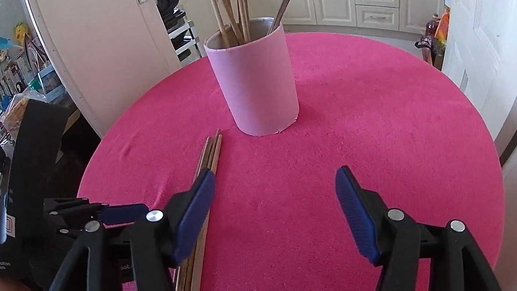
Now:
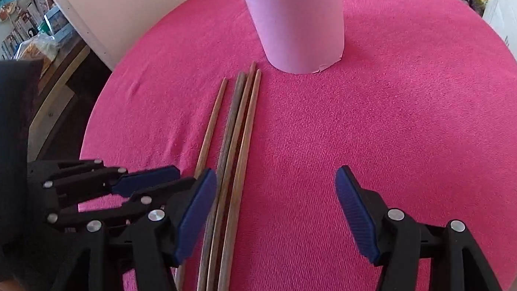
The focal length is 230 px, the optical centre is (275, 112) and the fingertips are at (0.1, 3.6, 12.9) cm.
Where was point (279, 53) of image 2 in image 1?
[245, 120]
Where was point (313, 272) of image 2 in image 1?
[287, 287]
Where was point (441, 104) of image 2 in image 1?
[384, 142]
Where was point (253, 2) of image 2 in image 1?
[223, 80]
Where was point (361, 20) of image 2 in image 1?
[314, 86]
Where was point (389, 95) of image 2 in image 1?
[337, 143]
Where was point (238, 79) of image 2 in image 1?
[210, 143]
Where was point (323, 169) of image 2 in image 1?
[285, 205]
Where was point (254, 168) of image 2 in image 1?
[230, 209]
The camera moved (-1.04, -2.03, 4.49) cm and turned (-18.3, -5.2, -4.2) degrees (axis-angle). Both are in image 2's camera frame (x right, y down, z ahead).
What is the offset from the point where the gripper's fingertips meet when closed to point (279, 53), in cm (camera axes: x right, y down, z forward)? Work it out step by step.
In image 1: (245, 120)
Lens distortion: too large to triangulate
Depth ≈ 18.9 cm
Right of the camera ≈ 0.3 cm
Down from the camera ≈ -5.0 cm
From the fingertips = (right, down, depth) - fingertips = (0.3, -5.0, 18.9) - (0.1, 3.6, 12.9) = (0.2, -8.6, 6.0) cm
If I closed now, would that point be between the fingertips? no
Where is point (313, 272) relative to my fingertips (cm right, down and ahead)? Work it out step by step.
In image 1: (287, 287)
Lens distortion: too large to triangulate
Depth ≈ 11.3 cm
Right of the camera ≈ 2.3 cm
Down from the camera ≈ 9.8 cm
From the fingertips = (right, down, depth) - fingertips = (2.3, 9.8, 11.3) - (0.1, 3.6, 12.9) = (2.2, 6.2, -1.6) cm
If I closed now, would that point be between the fingertips? no
